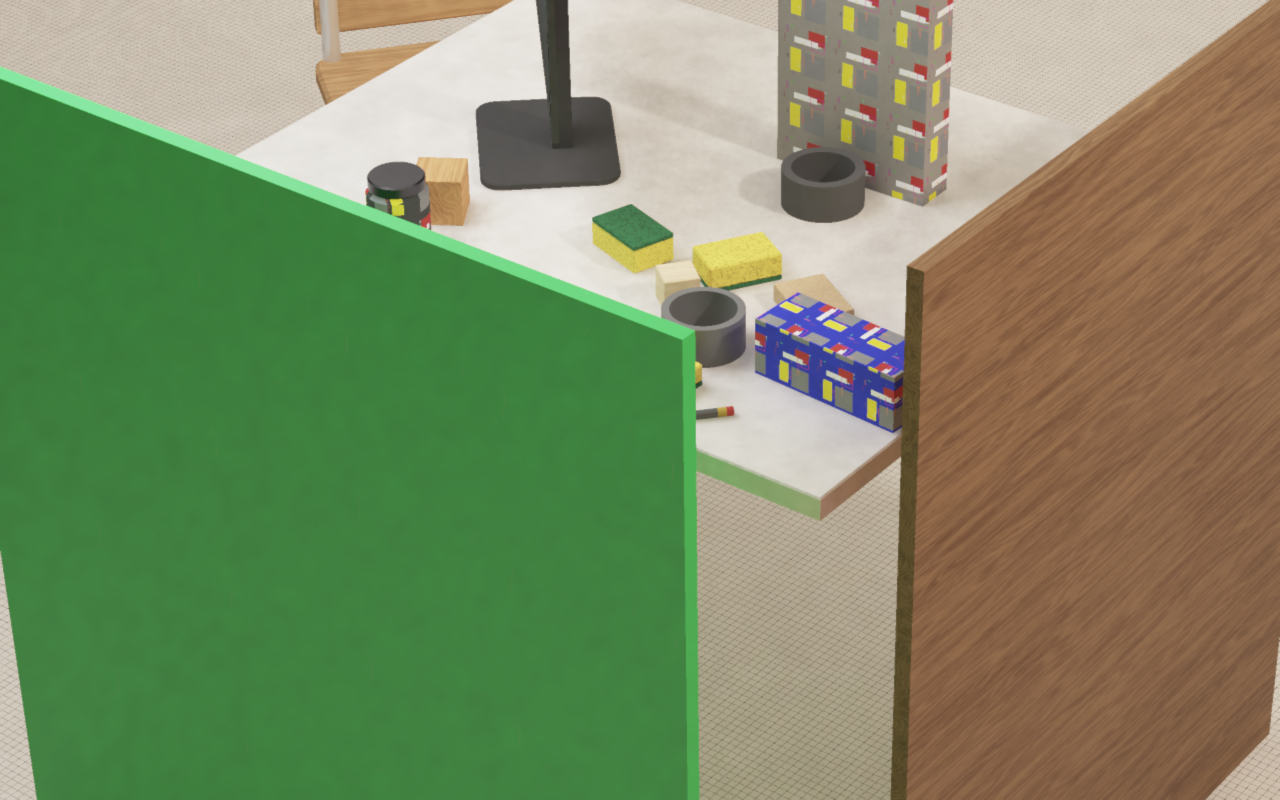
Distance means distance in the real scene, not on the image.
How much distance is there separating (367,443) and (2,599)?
4.544 feet

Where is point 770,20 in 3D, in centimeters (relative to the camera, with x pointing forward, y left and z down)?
(618.5, -24.3, -70.7)

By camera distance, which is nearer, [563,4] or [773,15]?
[563,4]

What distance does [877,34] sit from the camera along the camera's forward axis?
3862 mm

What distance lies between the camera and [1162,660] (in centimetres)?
398.3

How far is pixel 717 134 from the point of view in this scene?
13.458 ft

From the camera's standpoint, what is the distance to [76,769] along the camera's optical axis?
4.093 m

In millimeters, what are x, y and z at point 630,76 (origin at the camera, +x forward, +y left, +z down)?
(4239, 12, -413)

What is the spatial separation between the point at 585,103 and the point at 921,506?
39.83 inches

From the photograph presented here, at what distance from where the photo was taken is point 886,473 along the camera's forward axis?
192.83 inches

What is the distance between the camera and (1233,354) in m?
3.858

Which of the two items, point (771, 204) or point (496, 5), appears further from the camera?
point (496, 5)

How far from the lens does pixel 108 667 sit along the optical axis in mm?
3945

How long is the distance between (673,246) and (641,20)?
634mm

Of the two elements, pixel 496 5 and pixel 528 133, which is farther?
pixel 496 5

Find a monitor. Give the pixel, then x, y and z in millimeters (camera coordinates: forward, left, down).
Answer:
(525, 125), at (4109, 142, -340)

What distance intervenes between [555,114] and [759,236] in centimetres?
27.6

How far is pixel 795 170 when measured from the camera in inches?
155.58
